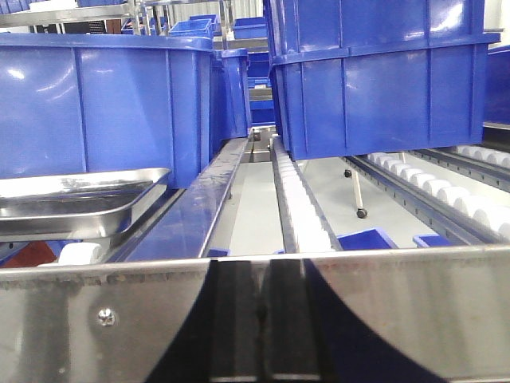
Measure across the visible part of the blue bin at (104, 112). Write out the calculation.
Actual span ~ 15.1 cm
Opposite edges: (103, 170), (106, 35)
Span in the image = sqrt((106 - 103)**2 + (170 - 35)**2) = 135 px
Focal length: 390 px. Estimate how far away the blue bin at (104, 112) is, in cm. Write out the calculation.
Distance = focal length * actual span / span in the image = 390 * 15.1 / 135 = 43.6 cm
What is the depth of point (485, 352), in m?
0.17
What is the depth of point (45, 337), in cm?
17.1
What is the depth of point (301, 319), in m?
0.08
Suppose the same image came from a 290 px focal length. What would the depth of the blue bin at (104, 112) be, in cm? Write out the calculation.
Distance = focal length * actual span / span in the image = 290 * 15.1 / 135 = 32.4 cm
